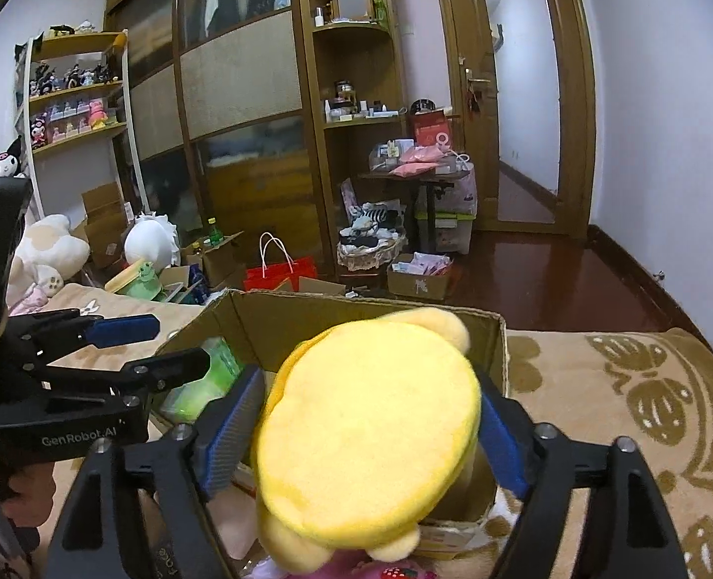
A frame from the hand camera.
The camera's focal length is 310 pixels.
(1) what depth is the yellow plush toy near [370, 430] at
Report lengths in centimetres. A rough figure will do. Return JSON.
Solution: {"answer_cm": 8}
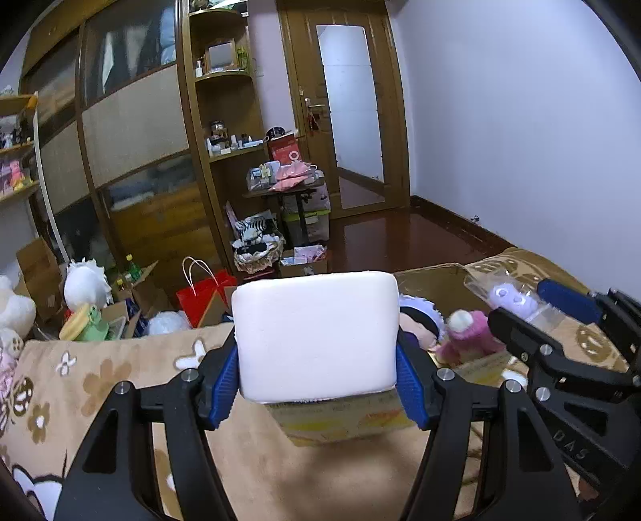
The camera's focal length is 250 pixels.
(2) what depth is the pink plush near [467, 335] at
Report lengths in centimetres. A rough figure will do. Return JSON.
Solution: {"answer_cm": 17}
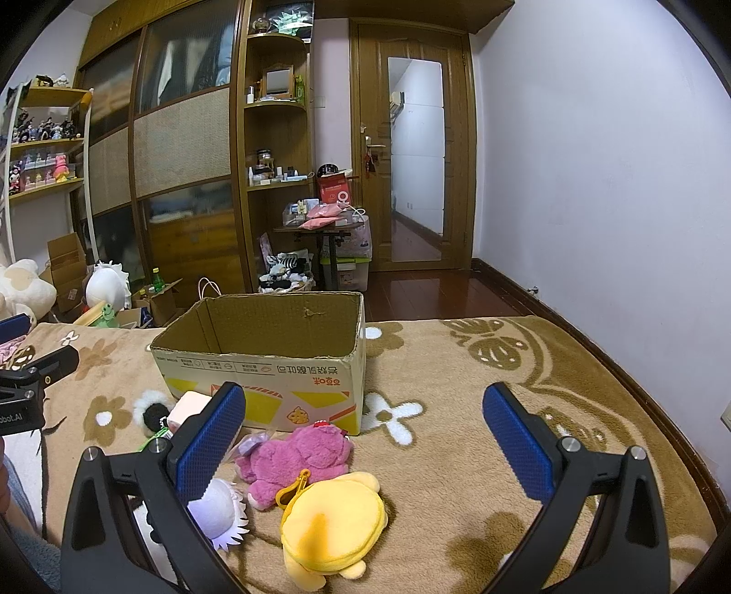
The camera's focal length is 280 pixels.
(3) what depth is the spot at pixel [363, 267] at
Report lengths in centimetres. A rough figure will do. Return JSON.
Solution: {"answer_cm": 166}
